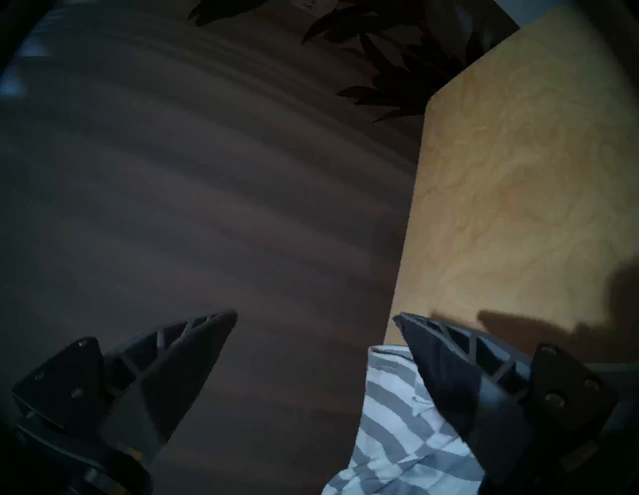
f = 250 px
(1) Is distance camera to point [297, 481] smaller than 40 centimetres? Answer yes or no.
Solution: No.
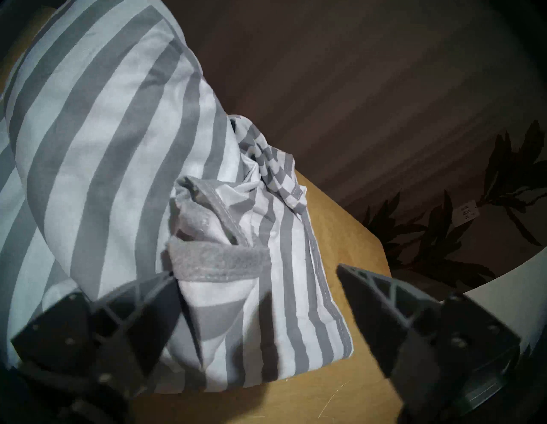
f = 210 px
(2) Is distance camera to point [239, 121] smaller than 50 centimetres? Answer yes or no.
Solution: Yes.
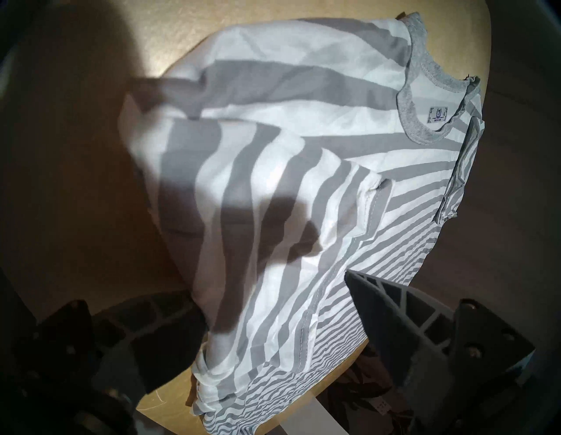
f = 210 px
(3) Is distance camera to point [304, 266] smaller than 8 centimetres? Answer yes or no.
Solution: No.
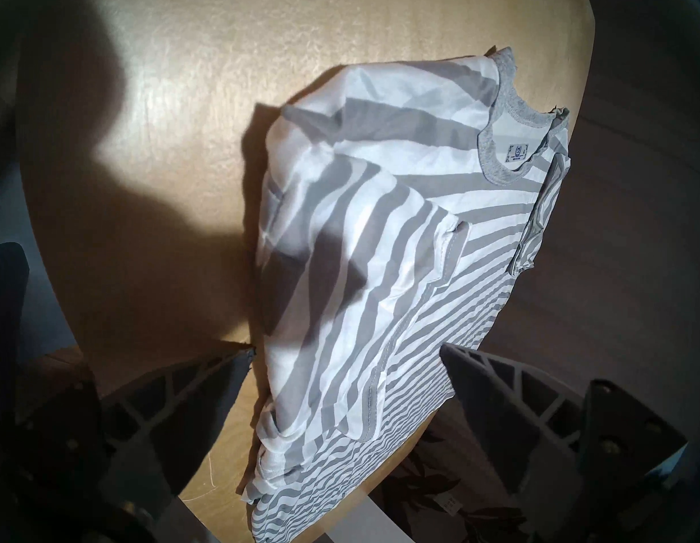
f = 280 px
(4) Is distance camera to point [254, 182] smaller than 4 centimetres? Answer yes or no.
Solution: No.
